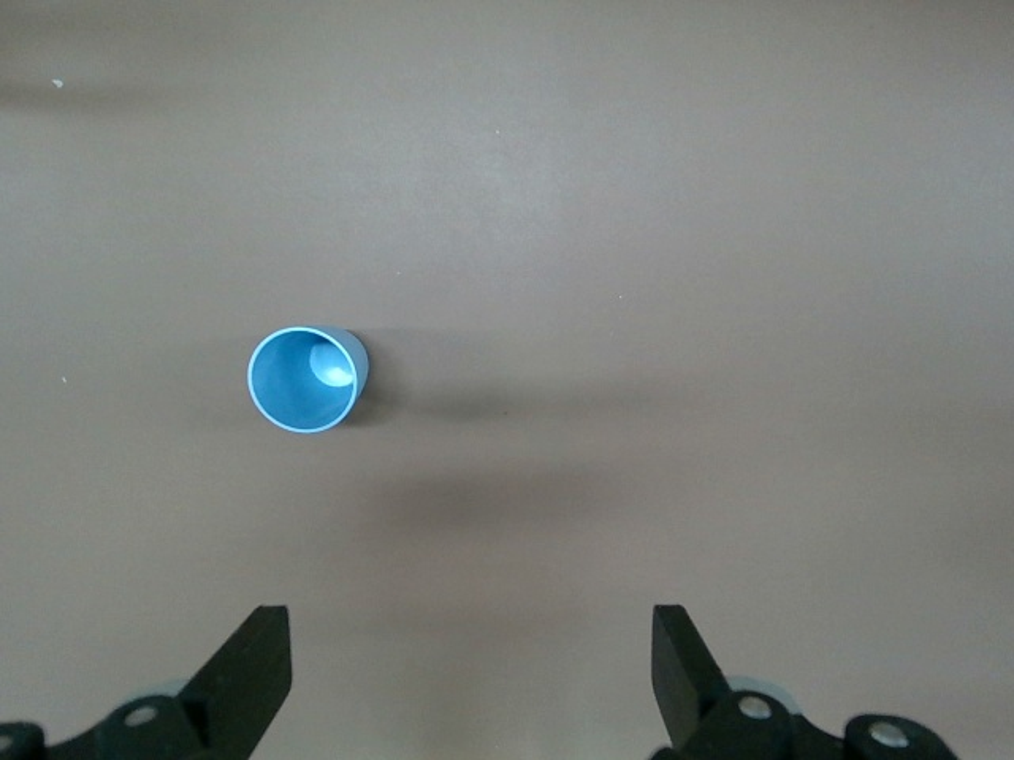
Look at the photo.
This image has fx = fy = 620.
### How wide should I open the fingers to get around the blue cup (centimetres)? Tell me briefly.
My estimate is 8.6 cm.

